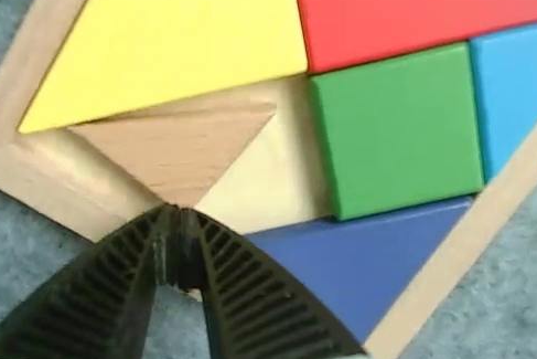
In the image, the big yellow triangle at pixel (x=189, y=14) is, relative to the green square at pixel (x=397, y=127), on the left.
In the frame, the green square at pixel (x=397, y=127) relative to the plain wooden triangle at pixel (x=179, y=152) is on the right.
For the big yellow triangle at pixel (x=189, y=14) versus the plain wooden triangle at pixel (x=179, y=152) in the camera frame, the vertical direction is up.
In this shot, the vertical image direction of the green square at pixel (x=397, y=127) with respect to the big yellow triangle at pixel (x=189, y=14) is down.
